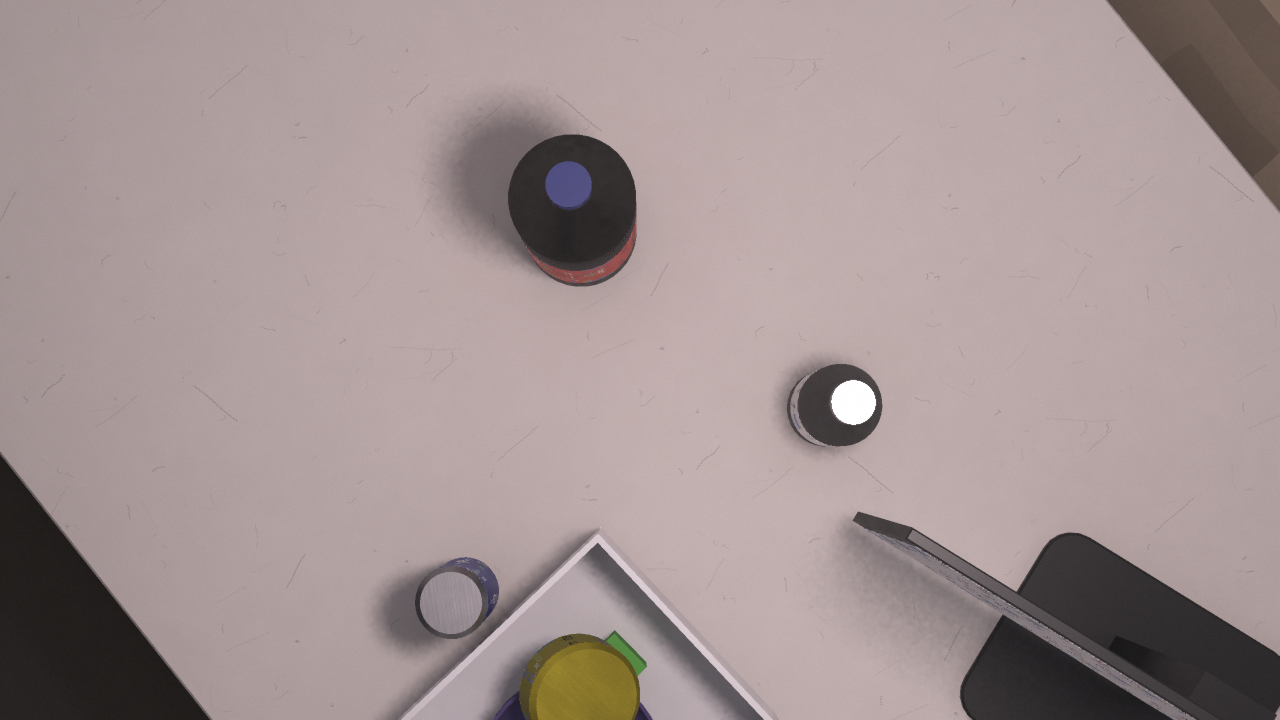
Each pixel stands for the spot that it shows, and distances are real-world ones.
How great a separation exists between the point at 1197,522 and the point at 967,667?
214 mm

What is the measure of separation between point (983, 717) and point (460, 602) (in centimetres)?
42.8

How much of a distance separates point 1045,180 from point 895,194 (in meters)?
0.12

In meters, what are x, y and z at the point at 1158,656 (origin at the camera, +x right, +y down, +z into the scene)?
(0.370, 0.212, 1.563)

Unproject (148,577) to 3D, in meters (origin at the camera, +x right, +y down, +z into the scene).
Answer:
(-0.386, 0.171, 1.720)

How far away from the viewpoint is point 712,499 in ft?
5.65

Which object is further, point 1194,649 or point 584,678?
point 1194,649

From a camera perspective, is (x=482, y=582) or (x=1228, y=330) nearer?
(x=482, y=582)

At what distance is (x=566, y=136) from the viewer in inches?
58.93

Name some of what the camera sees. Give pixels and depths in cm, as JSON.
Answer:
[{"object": "bottle", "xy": [835, 406], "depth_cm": 149.5}]

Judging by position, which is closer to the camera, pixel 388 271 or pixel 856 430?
pixel 856 430

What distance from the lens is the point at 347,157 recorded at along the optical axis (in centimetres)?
173.4

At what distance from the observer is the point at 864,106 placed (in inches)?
68.32

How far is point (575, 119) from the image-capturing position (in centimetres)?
173.5

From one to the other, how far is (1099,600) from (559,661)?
0.44m

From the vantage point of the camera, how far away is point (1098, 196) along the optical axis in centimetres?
173.3

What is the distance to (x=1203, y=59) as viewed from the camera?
248.5cm

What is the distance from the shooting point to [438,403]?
1726 millimetres
